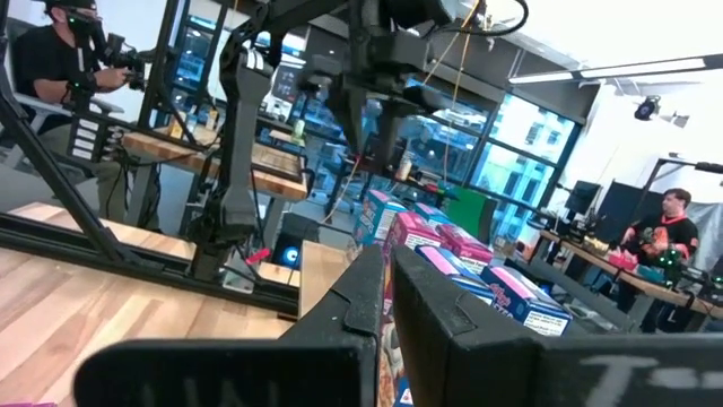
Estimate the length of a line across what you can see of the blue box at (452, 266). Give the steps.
Real size: about 7.0 cm
Edge pixels: (427, 247), (493, 298)
Size in the image = sqrt((493 - 427)^2 + (298 - 247)^2) = 83 px
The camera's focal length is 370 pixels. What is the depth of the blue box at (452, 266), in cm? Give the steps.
Depth = focal length * real size / size in the image = 370 * 7.0 / 83 = 31.2 cm
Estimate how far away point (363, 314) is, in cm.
6.5
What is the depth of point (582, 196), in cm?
391.3
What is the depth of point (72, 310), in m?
0.478
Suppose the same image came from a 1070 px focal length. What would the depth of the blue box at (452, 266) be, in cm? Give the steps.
Depth = focal length * real size / size in the image = 1070 * 7.0 / 83 = 90.2 cm
